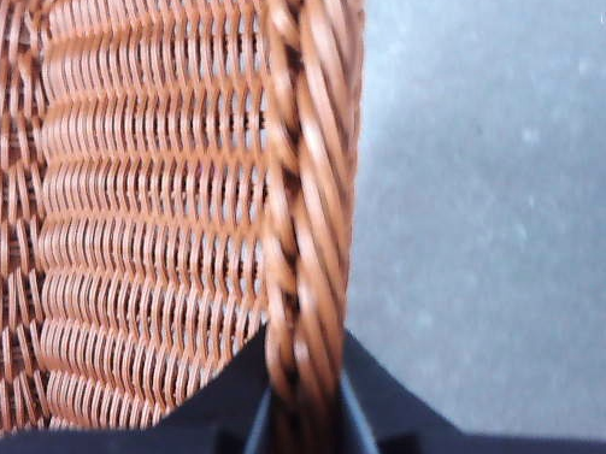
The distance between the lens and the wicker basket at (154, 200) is 7.6 inches.
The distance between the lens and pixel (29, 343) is 9.0 inches.
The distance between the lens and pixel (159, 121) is 7.5 inches.
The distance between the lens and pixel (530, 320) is 15.3 inches.
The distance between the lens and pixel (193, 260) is 7.2 inches.
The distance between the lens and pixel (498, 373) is 15.0 inches.
